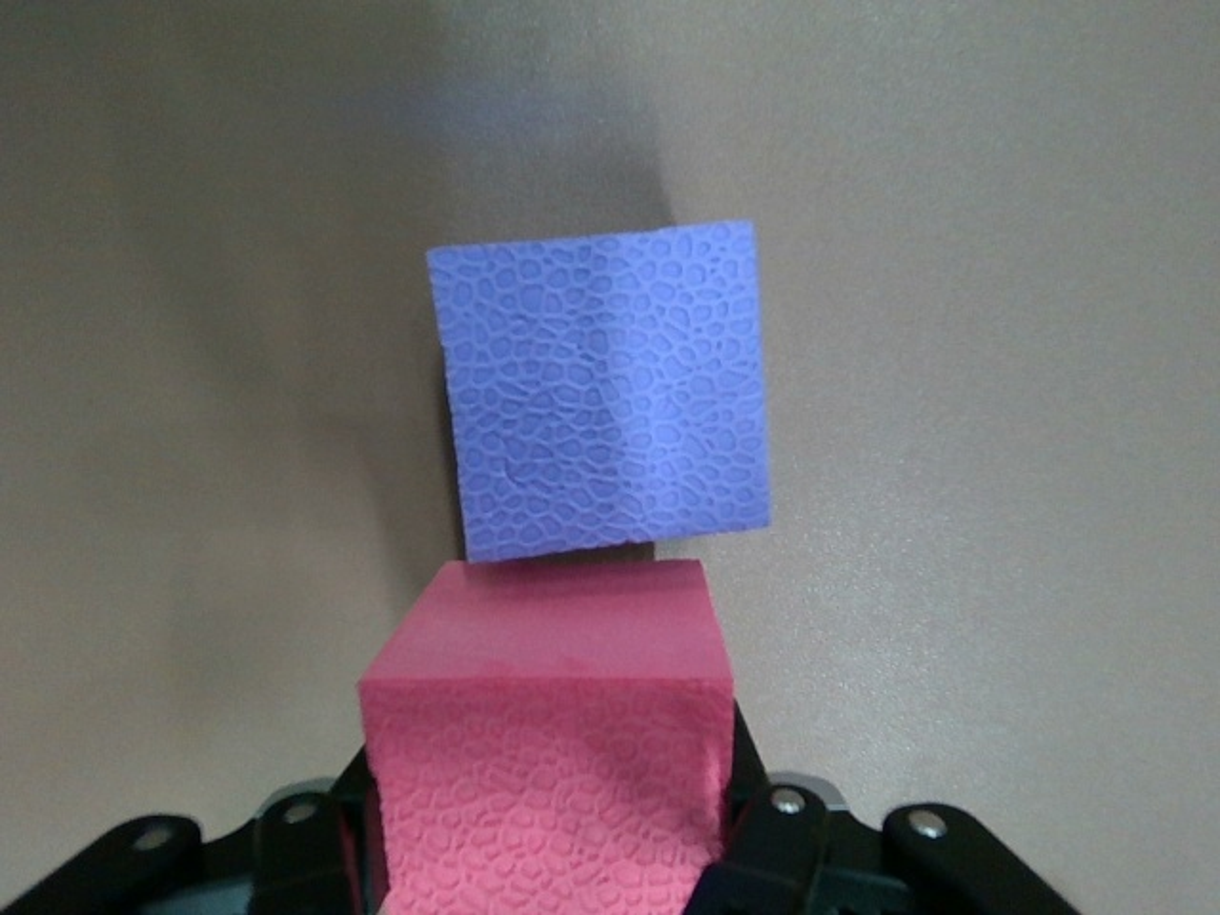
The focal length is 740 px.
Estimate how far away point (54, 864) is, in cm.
24.3
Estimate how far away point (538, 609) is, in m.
0.139
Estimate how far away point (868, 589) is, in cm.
21.0
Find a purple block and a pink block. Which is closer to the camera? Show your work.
Purple block: at (603, 353), depth ≈ 13.4 cm
Pink block: at (548, 704), depth ≈ 11.3 cm
Depths: 11.3 < 13.4
Closer to the camera: pink block
